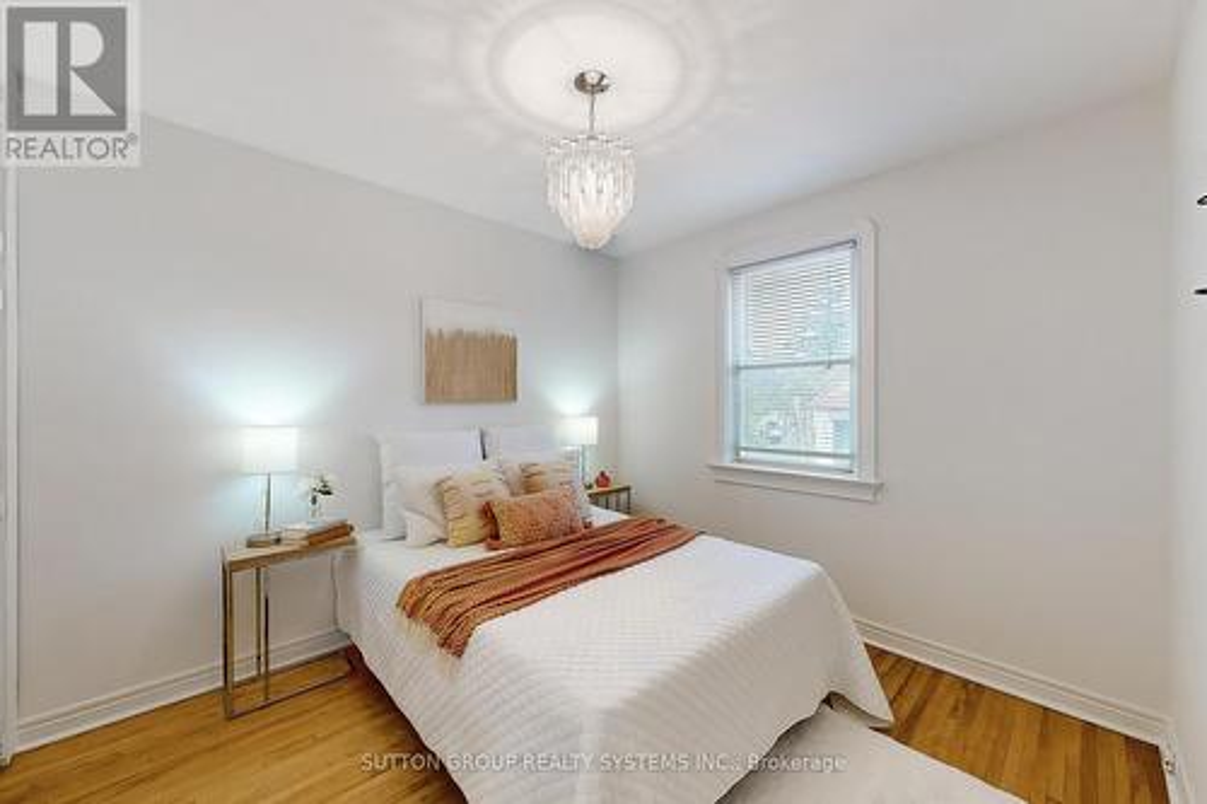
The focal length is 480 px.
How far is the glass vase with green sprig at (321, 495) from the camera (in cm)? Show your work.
Opposite edges: (320, 473), (320, 518)
Physical span ≈ 21.6 cm
Span in pixels = 518 - 473 = 45 px
Distance = focal length × physical span / span in pixels = 480 × 21.6 / 45 = 230.4 cm
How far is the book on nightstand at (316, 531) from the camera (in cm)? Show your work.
Opposite edges: (280, 537), (353, 527)
Physical span ≈ 34.1 cm
Span in pixels = √((353 - 280)² + (537 - 527)²) = 74 px
Distance = focal length × physical span / span in pixels = 480 × 34.1 / 74 = 221.2 cm
